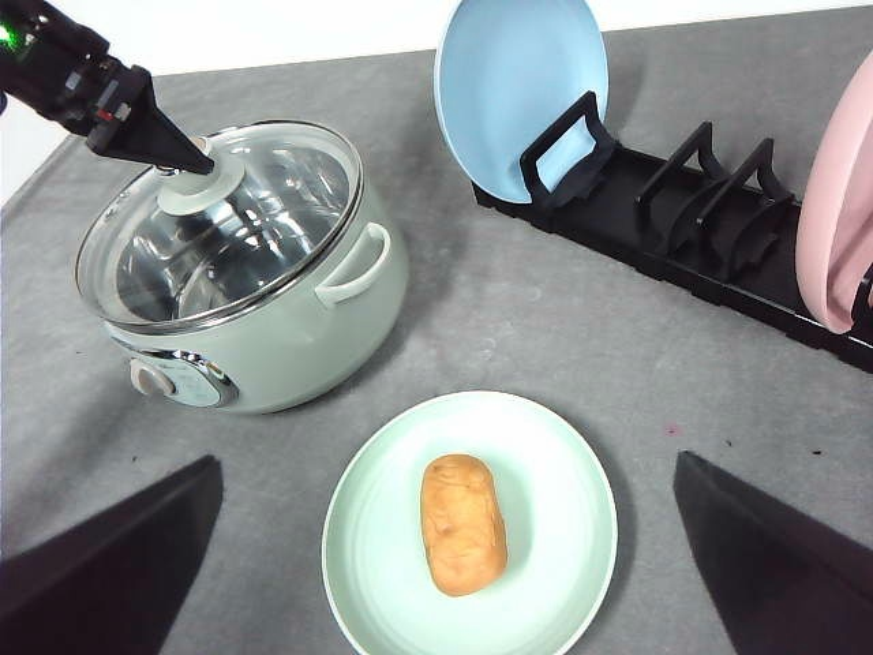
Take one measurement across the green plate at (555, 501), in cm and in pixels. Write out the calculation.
Physical size ≈ 19.8 cm
Opposite edges: (325, 523), (615, 523)
Size in pixels = 615 - 325 = 290 px
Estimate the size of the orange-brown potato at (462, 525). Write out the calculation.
Physical size ≈ 8.7 cm
Opposite edges: (449, 454), (474, 591)
Size in pixels = √((474 - 449)² + (591 - 454)²) = 139 px
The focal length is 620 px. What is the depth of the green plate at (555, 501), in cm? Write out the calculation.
Distance from the camera = focal length × physical size / size in pixels = 620 × 19.8 / 290 = 42.3 cm
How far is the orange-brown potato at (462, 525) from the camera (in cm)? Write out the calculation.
Distance from the camera = focal length × physical size / size in pixels = 620 × 8.7 / 139 = 38.8 cm
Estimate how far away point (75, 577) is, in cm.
7.0
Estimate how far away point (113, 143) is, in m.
0.414
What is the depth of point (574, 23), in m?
0.579
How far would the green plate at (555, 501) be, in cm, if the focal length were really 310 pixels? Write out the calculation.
Distance from the camera = focal length × physical size / size in pixels = 310 × 19.8 / 290 = 21.2 cm
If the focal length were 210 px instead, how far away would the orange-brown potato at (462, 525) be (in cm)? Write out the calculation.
Distance from the camera = focal length × physical size / size in pixels = 210 × 8.7 / 139 = 13.1 cm
